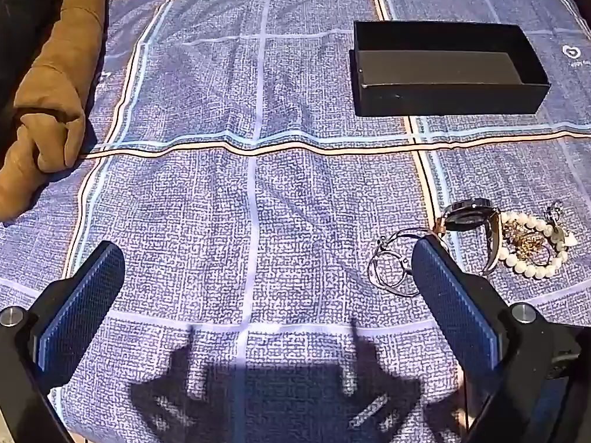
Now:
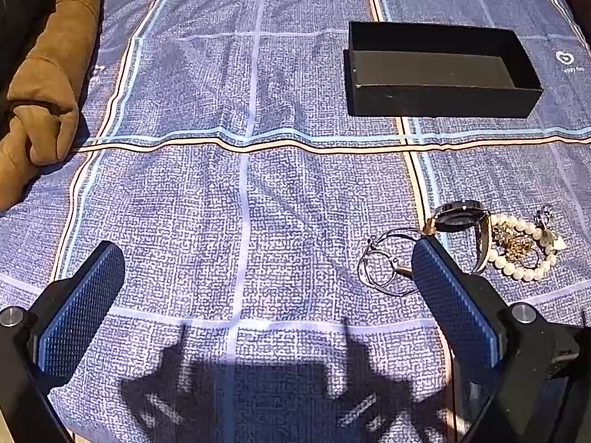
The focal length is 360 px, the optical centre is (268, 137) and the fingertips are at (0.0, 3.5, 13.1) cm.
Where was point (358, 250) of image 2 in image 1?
[367, 251]
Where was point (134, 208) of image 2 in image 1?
[142, 213]
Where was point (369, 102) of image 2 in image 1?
[376, 101]
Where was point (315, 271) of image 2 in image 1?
[325, 274]
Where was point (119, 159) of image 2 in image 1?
[127, 165]
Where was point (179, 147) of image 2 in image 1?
[187, 151]
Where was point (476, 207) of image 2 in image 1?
[486, 205]
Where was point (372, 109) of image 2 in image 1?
[379, 109]
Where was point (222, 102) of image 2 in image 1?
[229, 106]
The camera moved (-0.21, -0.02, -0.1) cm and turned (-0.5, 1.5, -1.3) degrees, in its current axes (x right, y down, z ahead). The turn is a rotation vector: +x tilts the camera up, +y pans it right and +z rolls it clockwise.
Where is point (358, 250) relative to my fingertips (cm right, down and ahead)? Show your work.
Same point in image 1: (367, 251)
Lens distortion: small
Without the rotation = (367, 251) rotated by (0.5, -1.5, 1.3) degrees = (354, 249)
Shift in x = 354 - 358 = -4 px, too small to triangulate
Depth by eye ≈ 25.1 cm
Right of the camera ≈ 6.6 cm
Down from the camera ≈ 8.3 cm
From the fingertips = (right, down, depth) - fingertips = (6.6, 8.3, 25.1) - (0.0, 3.5, 13.1) = (6.6, 4.8, 12.0) cm
Between the fingers? no
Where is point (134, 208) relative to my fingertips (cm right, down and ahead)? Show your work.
Same point in image 1: (142, 213)
Lens distortion: small
Without the rotation = (142, 213) rotated by (0.5, -1.5, 1.3) degrees = (130, 207)
Shift in x = 130 - 134 = -4 px, too small to triangulate
Depth by eye ≈ 28.5 cm
Right of the camera ≈ -11.4 cm
Down from the camera ≈ 6.0 cm
From the fingertips = (right, down, depth) - fingertips = (-11.4, 6.0, 28.5) - (0.0, 3.5, 13.1) = (-11.4, 2.5, 15.4) cm
Between the fingers? no
